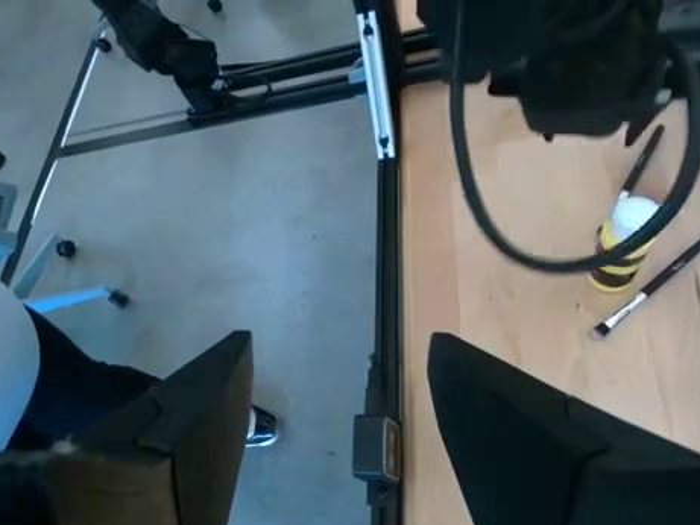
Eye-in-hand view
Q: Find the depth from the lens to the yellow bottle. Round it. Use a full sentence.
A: Along the camera's viewing axis, the yellow bottle is 16 inches out.
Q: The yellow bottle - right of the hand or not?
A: Yes.
